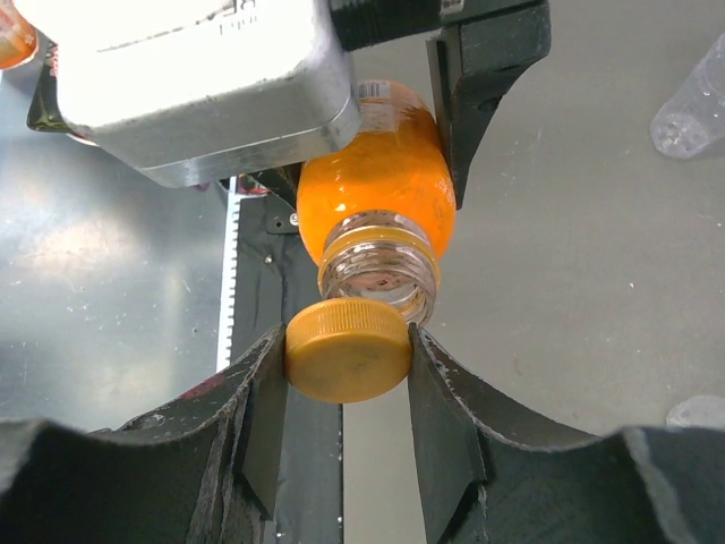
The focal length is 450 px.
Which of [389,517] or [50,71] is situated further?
[50,71]

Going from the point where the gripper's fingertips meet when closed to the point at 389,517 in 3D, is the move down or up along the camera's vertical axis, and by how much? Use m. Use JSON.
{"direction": "down", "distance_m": 0.200}

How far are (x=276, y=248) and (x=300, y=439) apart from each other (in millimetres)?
197

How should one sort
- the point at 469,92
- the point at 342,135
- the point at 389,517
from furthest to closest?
the point at 389,517 > the point at 469,92 > the point at 342,135

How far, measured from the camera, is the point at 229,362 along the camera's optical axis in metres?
0.454

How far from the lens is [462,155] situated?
6.98 inches

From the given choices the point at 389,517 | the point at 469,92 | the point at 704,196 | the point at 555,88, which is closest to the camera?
the point at 469,92

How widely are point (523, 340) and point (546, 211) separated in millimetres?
137

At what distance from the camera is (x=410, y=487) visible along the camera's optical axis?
40.7 centimetres

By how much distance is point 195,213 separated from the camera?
50.7cm

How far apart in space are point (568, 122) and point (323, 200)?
42.6cm

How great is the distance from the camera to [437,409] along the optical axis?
8.5 centimetres

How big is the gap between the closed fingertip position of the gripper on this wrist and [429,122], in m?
0.099

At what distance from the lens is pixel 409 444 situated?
16.39 inches

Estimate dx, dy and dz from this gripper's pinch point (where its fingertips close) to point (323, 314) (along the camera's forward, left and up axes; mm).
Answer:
(-24, 7, 9)

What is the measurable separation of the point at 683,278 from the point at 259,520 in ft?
1.551

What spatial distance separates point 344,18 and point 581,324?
427mm

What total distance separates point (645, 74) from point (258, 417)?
1.891ft

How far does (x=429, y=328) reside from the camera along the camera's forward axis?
0.443 m

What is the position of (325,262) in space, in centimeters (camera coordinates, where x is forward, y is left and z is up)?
(14.5, 1.2, 0.4)

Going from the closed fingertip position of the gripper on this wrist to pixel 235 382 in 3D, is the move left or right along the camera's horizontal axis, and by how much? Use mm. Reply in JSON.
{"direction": "left", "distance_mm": 24}

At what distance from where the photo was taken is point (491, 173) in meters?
0.477

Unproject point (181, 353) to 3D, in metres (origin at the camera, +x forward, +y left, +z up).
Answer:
(0.464, 0.189, -0.081)

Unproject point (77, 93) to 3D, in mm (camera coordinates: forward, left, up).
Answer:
(60, 39, 25)

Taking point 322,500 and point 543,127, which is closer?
point 322,500

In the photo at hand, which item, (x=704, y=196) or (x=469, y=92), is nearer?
(x=469, y=92)

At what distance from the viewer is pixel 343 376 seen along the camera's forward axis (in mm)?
131
